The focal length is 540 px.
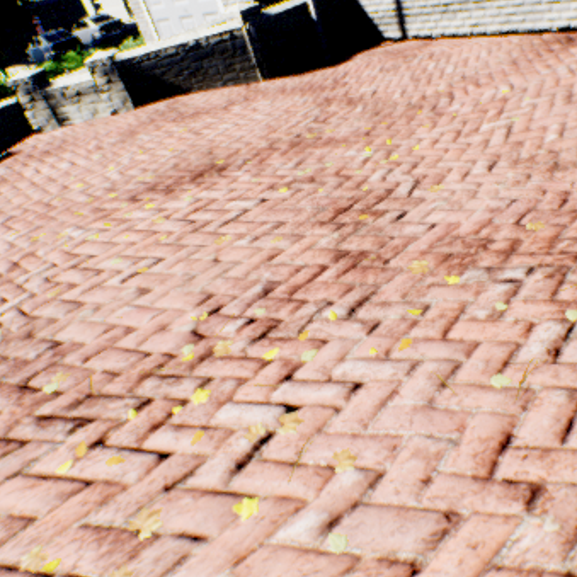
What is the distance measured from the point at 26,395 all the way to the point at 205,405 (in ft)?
3.86

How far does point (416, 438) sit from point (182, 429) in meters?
1.17

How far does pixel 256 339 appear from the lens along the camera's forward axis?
3306mm

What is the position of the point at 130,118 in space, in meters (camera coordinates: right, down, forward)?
(-2.35, -2.61, 8.42)

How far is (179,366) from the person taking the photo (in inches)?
129

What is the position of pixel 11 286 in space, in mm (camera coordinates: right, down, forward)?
(-2171, -46, 4712)

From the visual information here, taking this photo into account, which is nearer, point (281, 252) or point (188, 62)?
point (281, 252)

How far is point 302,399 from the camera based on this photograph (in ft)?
9.24

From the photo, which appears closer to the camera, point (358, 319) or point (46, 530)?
point (46, 530)

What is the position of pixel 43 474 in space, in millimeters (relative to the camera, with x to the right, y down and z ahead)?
(-1149, 869, 2918)

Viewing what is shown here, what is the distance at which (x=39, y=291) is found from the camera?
4.47 metres

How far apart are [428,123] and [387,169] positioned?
3.78 ft

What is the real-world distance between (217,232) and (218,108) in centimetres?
380

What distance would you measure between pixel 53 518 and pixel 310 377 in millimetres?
1280

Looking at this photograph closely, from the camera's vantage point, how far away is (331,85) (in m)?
7.60

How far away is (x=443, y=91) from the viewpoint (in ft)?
20.3

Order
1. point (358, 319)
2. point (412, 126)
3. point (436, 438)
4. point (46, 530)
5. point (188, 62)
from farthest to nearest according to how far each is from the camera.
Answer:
1. point (188, 62)
2. point (412, 126)
3. point (358, 319)
4. point (46, 530)
5. point (436, 438)

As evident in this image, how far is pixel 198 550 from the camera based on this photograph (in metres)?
2.33

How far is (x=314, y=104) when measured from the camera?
6915 mm

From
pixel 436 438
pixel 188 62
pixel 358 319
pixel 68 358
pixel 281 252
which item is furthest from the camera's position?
pixel 188 62

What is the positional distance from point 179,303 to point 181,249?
0.76 meters

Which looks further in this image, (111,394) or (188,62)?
(188,62)

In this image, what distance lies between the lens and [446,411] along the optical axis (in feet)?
8.18
